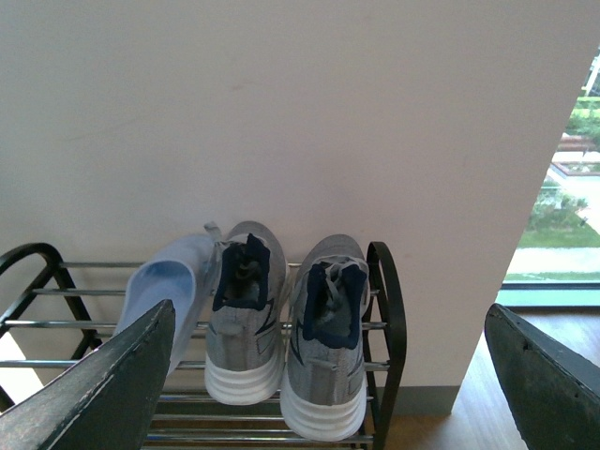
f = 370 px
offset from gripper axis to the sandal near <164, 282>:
Left by 159 millimeters, then down by 187 millimeters.
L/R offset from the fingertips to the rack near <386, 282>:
Right by 82 millimeters.
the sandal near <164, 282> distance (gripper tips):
351 millimeters.
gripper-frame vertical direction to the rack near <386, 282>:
Down.
